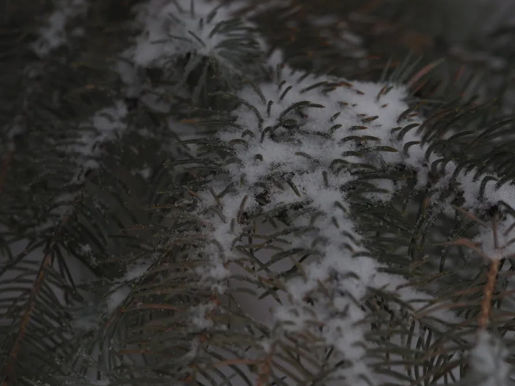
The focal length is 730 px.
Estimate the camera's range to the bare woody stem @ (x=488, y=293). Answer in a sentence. I'd say 332 mm.
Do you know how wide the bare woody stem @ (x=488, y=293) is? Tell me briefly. Best guess: 4 mm.
